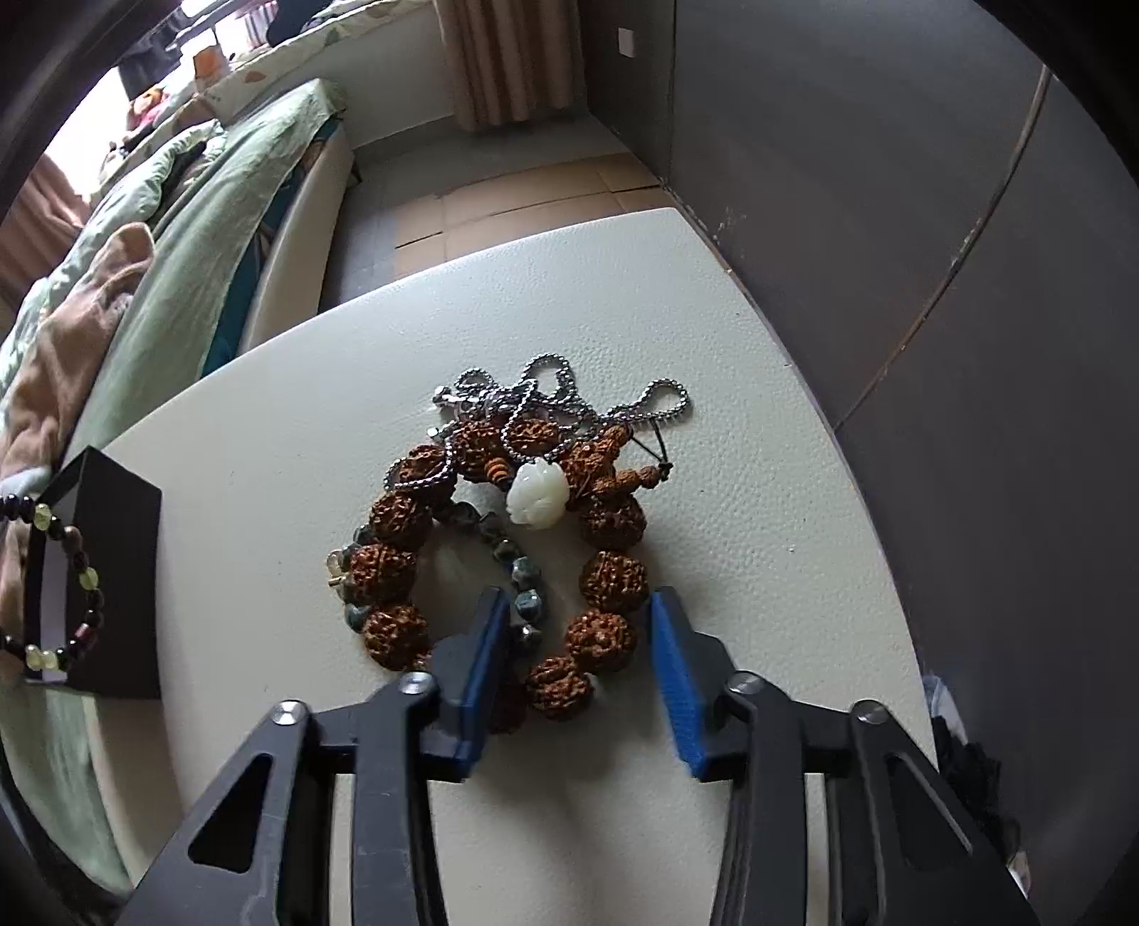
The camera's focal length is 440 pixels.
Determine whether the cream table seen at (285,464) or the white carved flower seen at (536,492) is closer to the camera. the white carved flower
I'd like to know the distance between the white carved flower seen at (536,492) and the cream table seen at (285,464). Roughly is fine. ~5 inches
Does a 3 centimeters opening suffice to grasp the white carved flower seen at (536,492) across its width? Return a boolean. true
